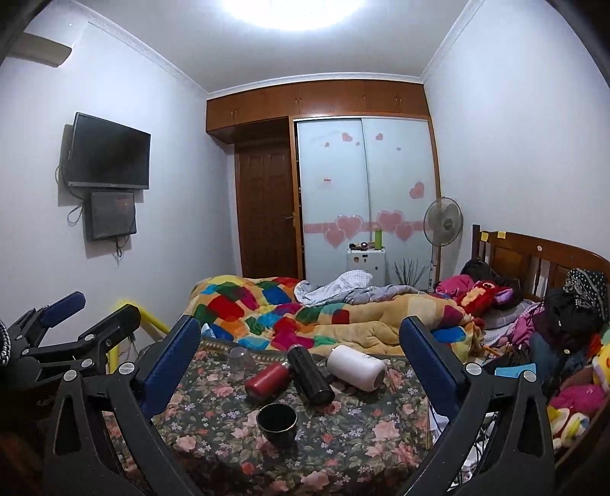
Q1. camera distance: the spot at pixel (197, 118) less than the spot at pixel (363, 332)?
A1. no

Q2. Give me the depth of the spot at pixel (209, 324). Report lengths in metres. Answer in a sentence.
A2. It's roughly 0.94 m from the lens.

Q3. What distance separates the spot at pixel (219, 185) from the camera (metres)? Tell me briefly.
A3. 2.78 m or so.

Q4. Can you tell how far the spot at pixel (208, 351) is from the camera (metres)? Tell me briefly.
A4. Looks like 0.80 m.

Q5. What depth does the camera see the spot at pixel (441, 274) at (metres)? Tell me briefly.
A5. 2.10 m, roughly.

